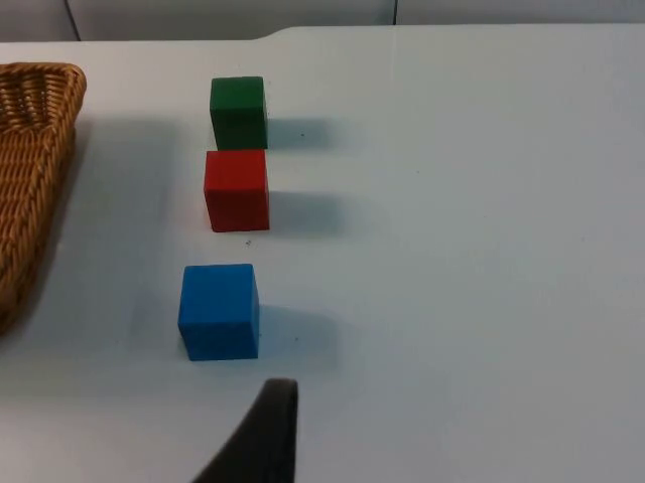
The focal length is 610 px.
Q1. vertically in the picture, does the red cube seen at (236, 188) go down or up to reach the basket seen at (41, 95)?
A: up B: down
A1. A: up

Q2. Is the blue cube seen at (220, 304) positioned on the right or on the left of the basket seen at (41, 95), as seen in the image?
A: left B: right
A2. B: right

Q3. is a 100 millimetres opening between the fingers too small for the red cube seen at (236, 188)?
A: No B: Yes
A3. A: No

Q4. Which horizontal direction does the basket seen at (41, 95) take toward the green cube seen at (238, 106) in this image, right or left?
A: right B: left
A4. A: right

